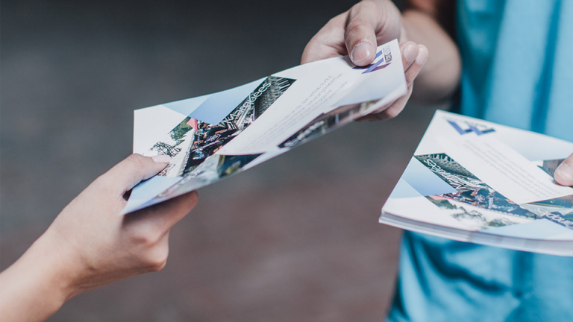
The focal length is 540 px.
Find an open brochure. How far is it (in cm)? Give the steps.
Position in the image: (257, 121)
Edge pixels: (131, 192), (402, 67)
Span in the image = sqrt((402 - 131)^2 + (192 - 67)^2) = 298 px
Real span: about 19.5 cm
Depth = focal length * real span / span in the image = 540 * 19.5 / 298 = 35.3 cm
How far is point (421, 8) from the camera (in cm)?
49.9
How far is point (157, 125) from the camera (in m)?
0.364
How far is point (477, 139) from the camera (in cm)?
38.5
